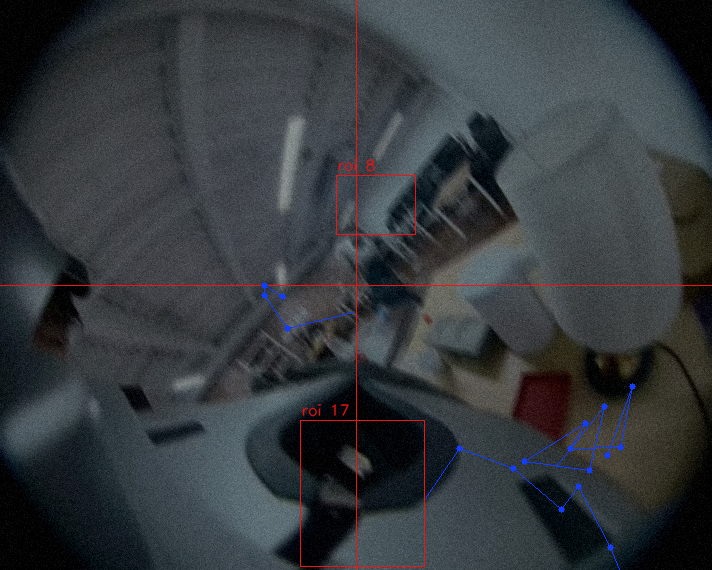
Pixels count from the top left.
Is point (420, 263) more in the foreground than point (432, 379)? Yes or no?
No
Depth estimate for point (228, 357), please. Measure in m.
3.17
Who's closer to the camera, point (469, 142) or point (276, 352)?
point (469, 142)
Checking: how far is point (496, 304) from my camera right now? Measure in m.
0.26
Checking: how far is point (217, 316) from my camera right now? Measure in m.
3.03
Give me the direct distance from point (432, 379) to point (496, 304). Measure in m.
0.35
